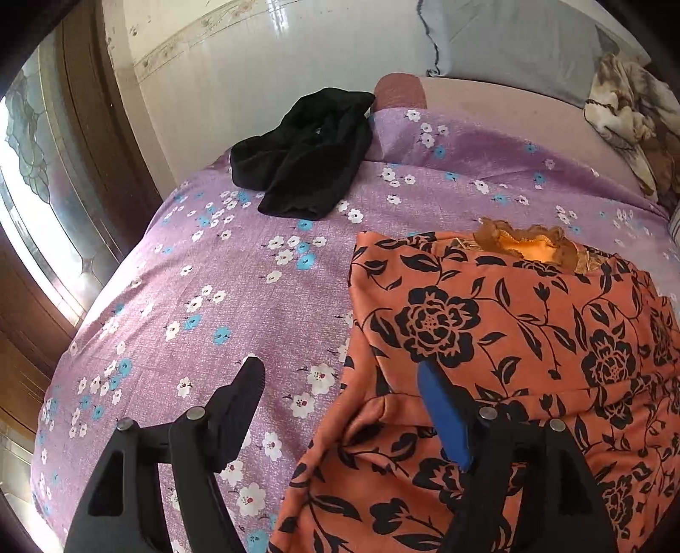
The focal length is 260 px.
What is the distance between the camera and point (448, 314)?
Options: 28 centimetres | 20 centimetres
20 centimetres

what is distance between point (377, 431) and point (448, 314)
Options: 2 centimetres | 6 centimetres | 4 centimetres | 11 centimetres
11 centimetres

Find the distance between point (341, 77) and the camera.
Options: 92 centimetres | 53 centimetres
53 centimetres

